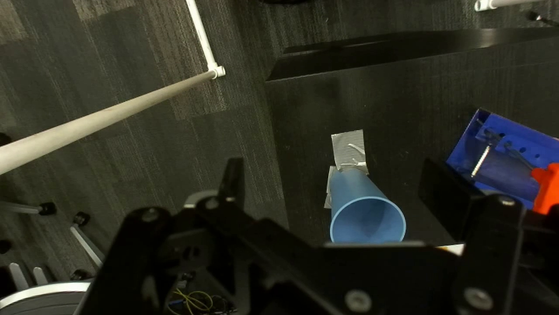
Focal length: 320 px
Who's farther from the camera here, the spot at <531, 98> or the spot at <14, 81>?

For the spot at <531, 98> versus the spot at <14, 81>, the deeper object is the spot at <14, 81>.

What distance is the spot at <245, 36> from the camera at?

Looking through the camera, the spot at <245, 36> is about 1547mm away.

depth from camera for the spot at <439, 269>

The depth at the spot at <439, 269> is 83mm.

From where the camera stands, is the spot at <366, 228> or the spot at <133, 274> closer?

In this photo, of the spot at <366, 228> and the spot at <133, 274>, the one closer to the camera is the spot at <133, 274>.

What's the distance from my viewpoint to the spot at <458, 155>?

The spot at <458, 155> is at a depth of 496mm.

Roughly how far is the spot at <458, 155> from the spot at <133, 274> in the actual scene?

Between the spot at <458, 155> and the spot at <133, 274>, the distance is 521mm.

